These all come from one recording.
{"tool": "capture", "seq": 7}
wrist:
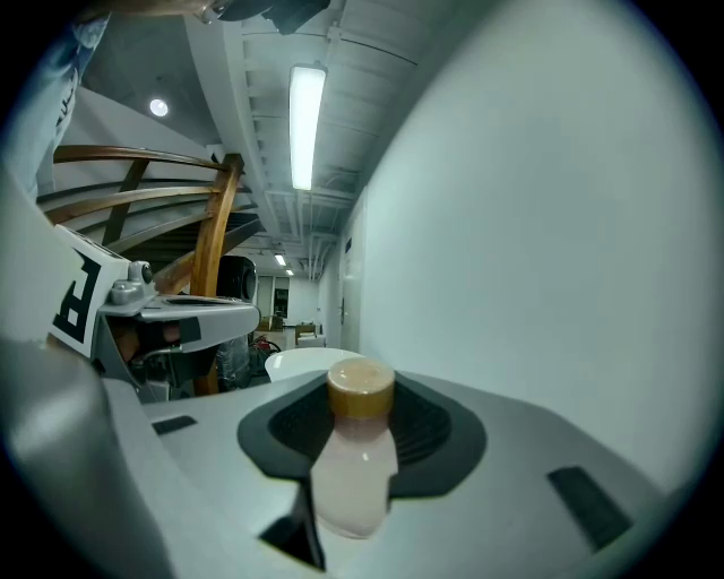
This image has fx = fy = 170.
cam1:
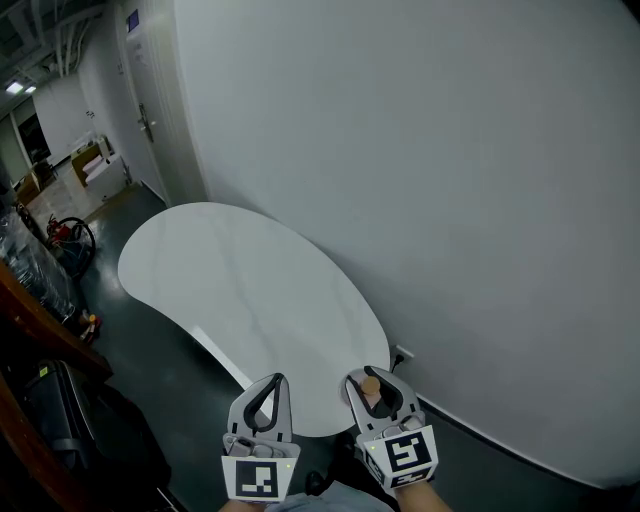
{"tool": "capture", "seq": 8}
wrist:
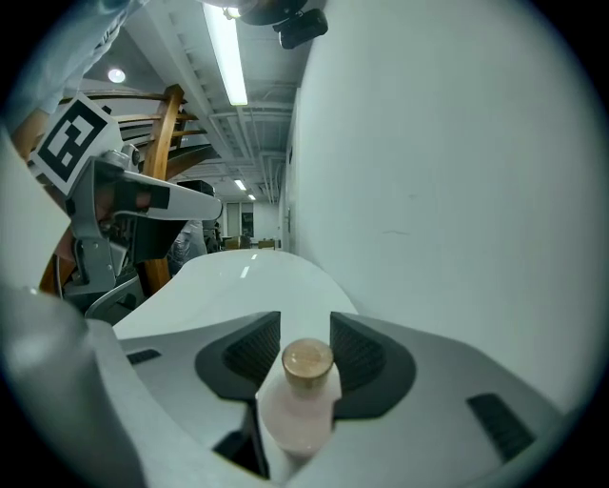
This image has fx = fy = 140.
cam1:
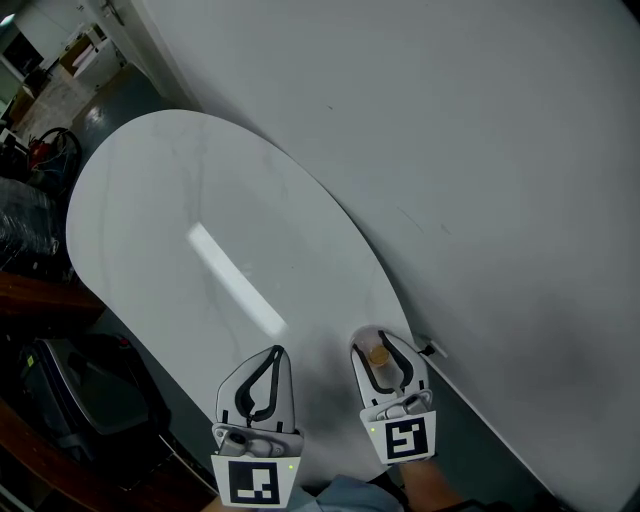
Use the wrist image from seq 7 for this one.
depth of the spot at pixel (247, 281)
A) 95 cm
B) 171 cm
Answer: B)
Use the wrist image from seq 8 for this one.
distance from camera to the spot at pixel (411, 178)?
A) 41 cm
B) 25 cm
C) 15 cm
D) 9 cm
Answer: C)
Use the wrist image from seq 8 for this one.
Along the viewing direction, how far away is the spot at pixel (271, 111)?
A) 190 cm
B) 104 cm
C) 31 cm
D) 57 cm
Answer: B)
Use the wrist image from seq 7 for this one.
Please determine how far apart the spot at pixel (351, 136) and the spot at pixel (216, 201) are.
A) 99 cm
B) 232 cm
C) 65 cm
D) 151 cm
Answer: A)
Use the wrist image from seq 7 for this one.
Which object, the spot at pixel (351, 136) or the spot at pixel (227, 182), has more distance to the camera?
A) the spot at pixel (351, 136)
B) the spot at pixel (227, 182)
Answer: A)
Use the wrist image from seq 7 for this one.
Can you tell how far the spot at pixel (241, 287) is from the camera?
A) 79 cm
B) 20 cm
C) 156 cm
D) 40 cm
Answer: C)
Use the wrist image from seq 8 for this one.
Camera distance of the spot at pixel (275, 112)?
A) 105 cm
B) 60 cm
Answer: A)
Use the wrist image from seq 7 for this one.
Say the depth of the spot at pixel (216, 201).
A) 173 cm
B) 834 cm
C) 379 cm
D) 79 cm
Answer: D)
